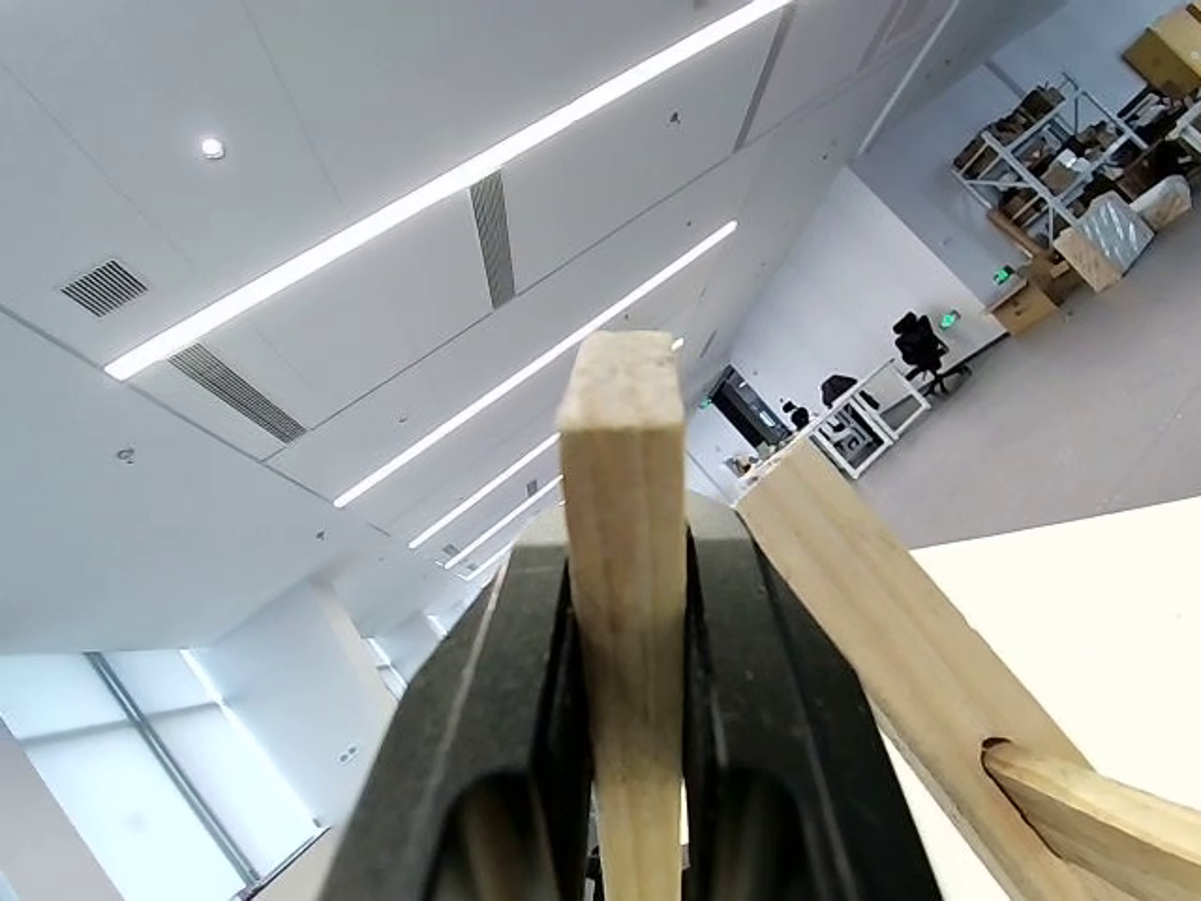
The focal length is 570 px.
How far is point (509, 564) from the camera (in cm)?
7.4
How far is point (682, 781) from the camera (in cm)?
8.0
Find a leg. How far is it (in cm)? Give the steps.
Pixel: (623, 564)
Edges: (576, 619), (683, 614)
Span in the image = √((683 - 576)² + (619 - 614)²) = 107 px
Actual span ≈ 1.3 cm
Depth = focal length × actual span / span in the image = 570 × 1.3 / 107 = 6.9 cm
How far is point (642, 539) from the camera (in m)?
0.065
